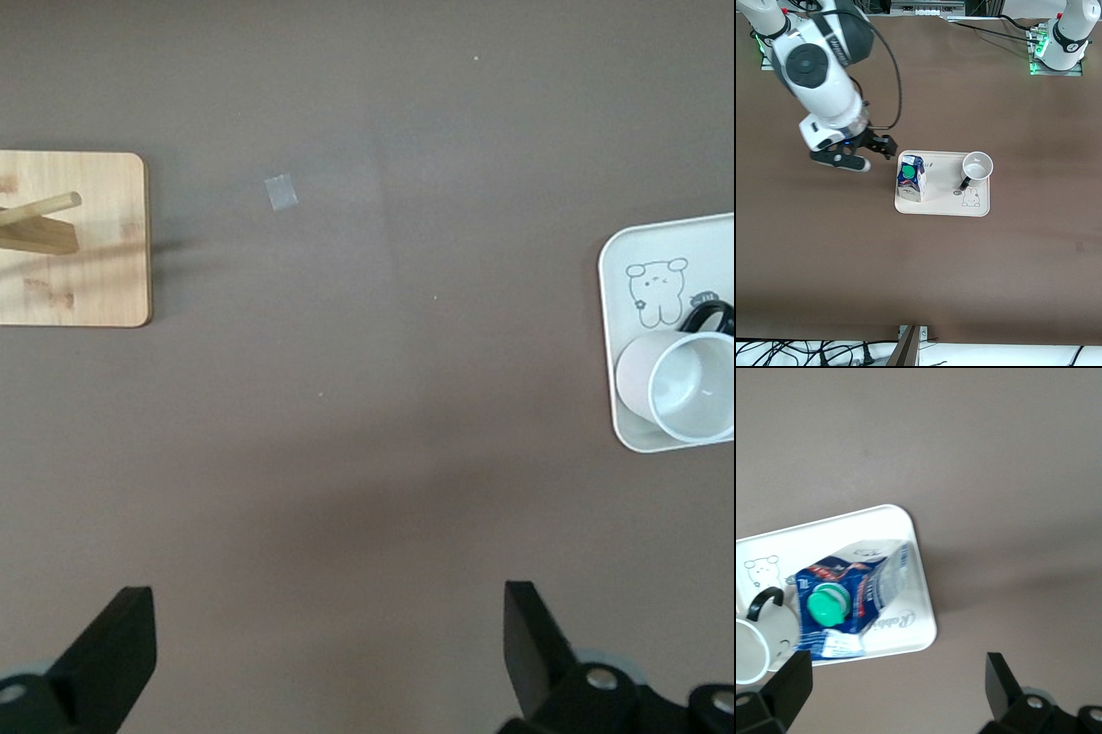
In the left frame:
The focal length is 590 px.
Q: how far apart pixel (59, 165) and pixel (194, 170)
Answer in centimetres.
A: 12.4 centimetres.
Q: Estimate the distance that separates pixel (233, 142) and the cup at (704, 387). Answer in centimetres.
A: 50.9 centimetres.
Q: What's the distance from my viewpoint to the rack at (63, 237) (centimetres)?
A: 52.9 centimetres.
Q: how far away is pixel (540, 517) from the rack at (63, 237)
Answer in centimetres.
A: 52.4 centimetres.
Q: Guess how far pixel (233, 142) is from the lens. Answer in centimetres.
A: 54.7 centimetres.
Q: Estimate, in the real 3D scene, the distance from pixel (355, 434) to pixel (417, 280). Answer in centimetres.
A: 16.1 centimetres.
Q: What's the camera depth reading for the cup at (704, 387) (centimetres)?
A: 57.7 centimetres.
